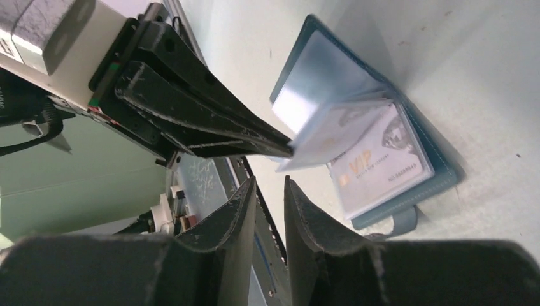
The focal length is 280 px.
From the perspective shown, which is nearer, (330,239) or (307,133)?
(330,239)

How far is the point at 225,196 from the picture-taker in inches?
21.32

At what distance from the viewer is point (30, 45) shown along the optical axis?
11.4 centimetres

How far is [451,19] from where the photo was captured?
15.5cm

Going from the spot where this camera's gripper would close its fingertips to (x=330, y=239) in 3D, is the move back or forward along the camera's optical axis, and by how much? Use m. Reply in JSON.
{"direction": "back", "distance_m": 0.077}

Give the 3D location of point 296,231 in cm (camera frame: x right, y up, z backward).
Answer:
(0.7, -2.4, -8.4)

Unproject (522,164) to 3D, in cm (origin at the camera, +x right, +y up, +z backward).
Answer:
(12.8, -0.6, -13.9)

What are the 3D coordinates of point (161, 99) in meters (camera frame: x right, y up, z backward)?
(-0.063, 0.031, -0.156)

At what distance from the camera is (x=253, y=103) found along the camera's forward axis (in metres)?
0.383

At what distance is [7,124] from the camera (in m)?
0.168

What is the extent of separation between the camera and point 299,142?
198 millimetres

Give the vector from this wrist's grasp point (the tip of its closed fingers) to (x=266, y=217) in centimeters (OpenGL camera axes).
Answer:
(-0.7, -7.8, -26.0)

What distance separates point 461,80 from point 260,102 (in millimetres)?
248

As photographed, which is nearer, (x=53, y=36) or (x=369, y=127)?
(x=53, y=36)

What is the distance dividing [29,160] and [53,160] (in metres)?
0.094

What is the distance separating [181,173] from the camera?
89.6 cm

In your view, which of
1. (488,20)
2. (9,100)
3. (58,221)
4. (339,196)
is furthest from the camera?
(58,221)

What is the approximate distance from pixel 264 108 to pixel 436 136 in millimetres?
223

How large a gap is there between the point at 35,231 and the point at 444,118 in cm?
240.3

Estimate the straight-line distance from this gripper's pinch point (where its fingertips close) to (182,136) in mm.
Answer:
85

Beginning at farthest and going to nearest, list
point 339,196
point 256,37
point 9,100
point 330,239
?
point 256,37
point 339,196
point 9,100
point 330,239

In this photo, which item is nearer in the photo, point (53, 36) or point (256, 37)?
point (53, 36)

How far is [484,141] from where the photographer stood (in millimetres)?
151

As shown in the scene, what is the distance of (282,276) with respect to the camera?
39.1 centimetres

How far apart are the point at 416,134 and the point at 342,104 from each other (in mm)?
53

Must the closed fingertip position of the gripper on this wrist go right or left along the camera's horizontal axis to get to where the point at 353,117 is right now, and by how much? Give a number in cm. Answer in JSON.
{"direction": "right", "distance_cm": 5.8}

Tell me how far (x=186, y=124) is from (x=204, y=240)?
111 mm
